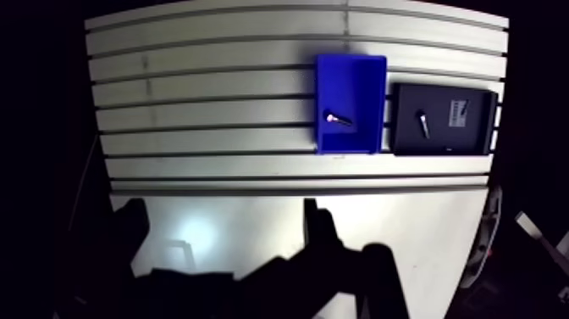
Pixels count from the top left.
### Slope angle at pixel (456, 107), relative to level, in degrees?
2

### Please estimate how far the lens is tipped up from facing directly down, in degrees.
20

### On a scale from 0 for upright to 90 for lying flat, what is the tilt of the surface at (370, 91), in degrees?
10

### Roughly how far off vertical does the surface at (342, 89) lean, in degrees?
88

